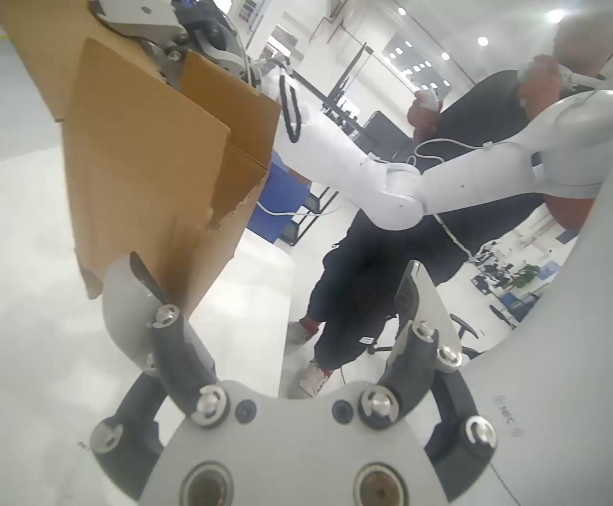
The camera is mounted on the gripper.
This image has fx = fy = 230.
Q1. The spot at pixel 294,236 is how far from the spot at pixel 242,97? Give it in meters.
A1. ~1.857 m

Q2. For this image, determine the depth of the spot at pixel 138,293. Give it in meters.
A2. ~0.083 m

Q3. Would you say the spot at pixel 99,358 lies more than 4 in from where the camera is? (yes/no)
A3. Yes

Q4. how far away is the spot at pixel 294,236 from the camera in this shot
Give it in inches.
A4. ~79.9 in

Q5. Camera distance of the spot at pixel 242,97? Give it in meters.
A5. ~0.172 m

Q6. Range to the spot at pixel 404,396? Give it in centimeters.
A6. ~6.4 cm

